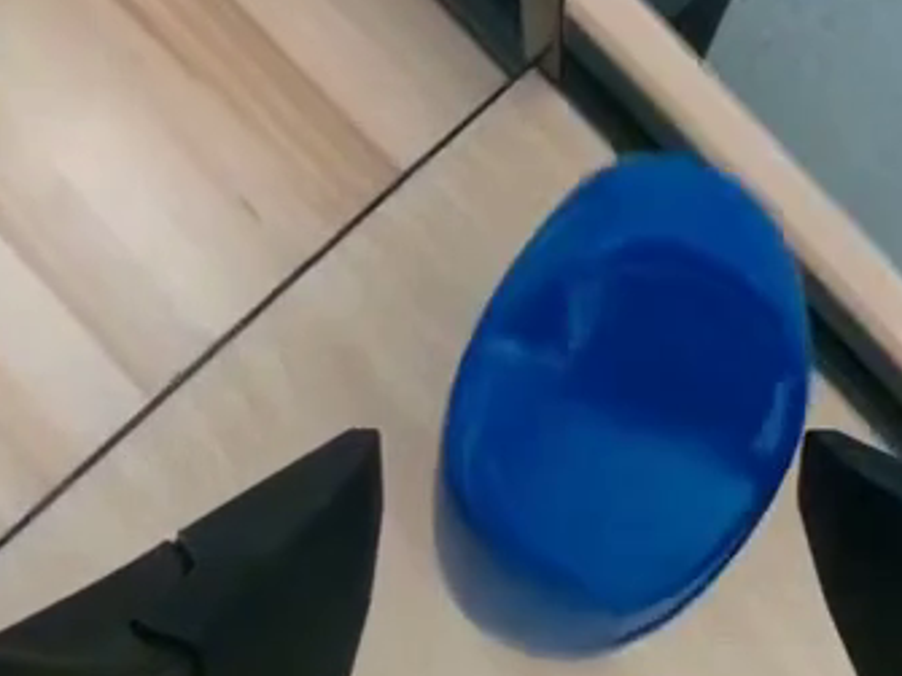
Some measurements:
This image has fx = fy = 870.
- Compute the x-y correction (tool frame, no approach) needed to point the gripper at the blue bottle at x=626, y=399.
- It needs 0.002 metres right and 0.013 metres up.
